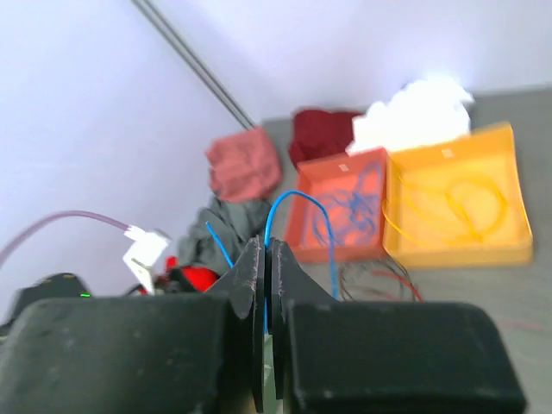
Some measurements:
Input: Depth reading at the surface at (177, 122) (cm)? Number only.
Output: 90.3
Input: Does the surface at (126, 386) lie farther from the camera than the surface at (191, 22)?
Output: No.
Input: From the camera's point of view, which is nearer: the surface at (441, 70) or the surface at (493, 274)?
Output: surface at (493, 274)
Input: Let me know the depth of the surface at (385, 28). Report lengths in cm. Number only.
Output: 60.7
Input: Please report the distance between the lens and the surface at (489, 178). Report lengths in cm. Number only.
Output: 53.0
Input: How far do you reckon the surface at (191, 22) is from the surface at (441, 70) (cm)? Number only.
Output: 57.7
